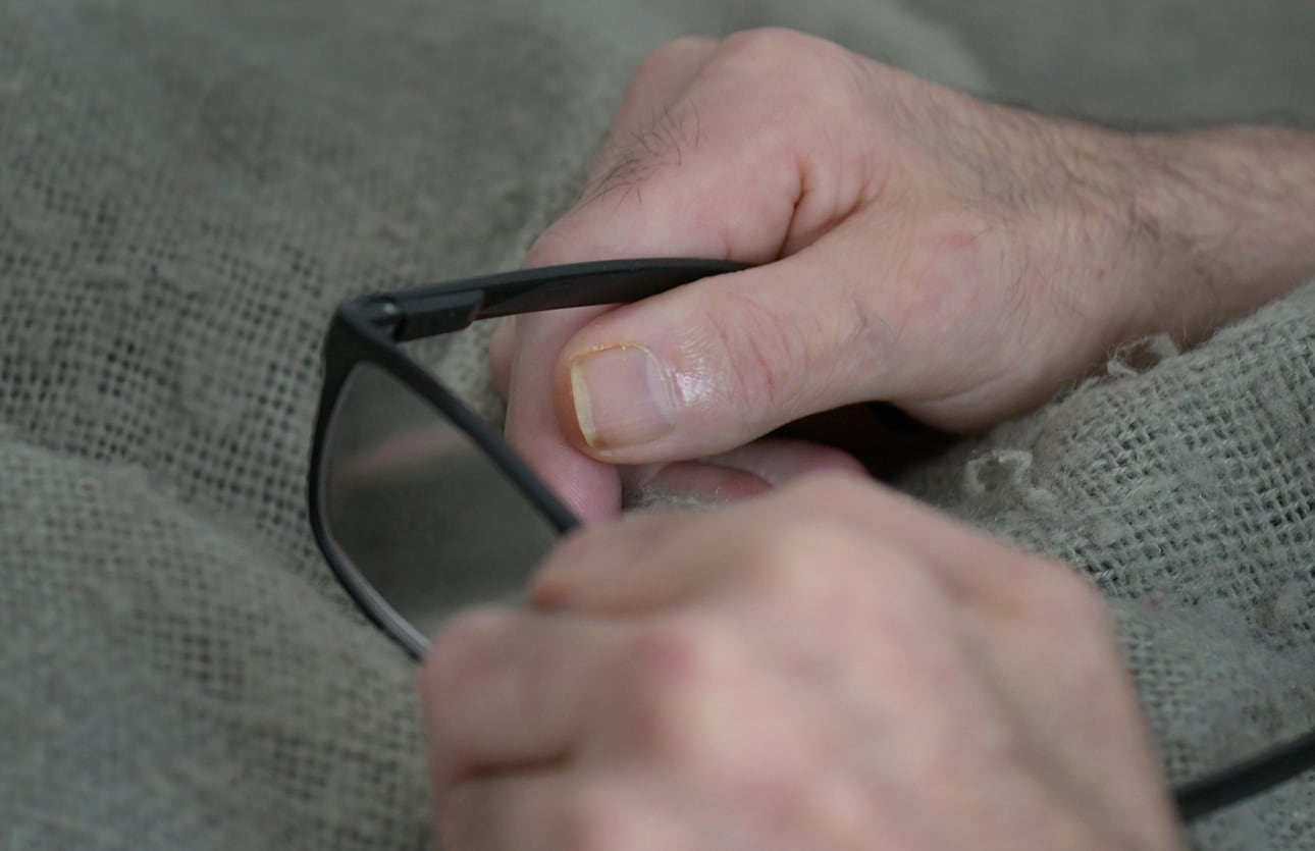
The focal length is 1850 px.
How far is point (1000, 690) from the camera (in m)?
0.215
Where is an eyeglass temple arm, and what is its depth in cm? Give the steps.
Position in the image: (531, 294)
Edge pixels: (366, 315), (742, 265)
Span in the image = √((742 - 366)² + (315 - 265)²) = 379 px
Physical span ≈ 5.9 cm
Distance = focal length × physical span / span in the image = 1850 × 5.9 / 379 = 28.8 cm
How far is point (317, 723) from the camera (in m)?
0.264
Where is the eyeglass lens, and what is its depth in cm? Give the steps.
Position in the image: (421, 503)
Edge pixels: (339, 393), (494, 598)
Span in the image = √((494 - 339)² + (598 - 393)²) = 257 px
Physical span ≈ 3.9 cm
Distance = focal length × physical span / span in the image = 1850 × 3.9 / 257 = 28.1 cm
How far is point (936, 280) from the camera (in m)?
0.319
